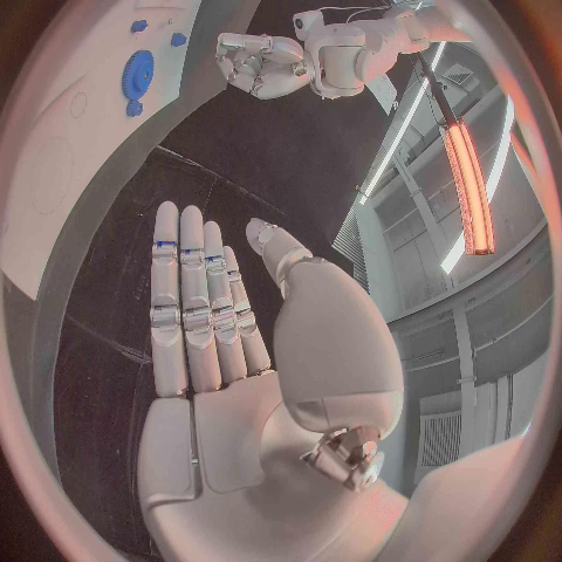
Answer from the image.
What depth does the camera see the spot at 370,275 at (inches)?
65 inches
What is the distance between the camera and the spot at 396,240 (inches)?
93 inches
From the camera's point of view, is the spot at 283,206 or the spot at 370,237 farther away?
the spot at 370,237
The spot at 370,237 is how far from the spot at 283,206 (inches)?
66 inches
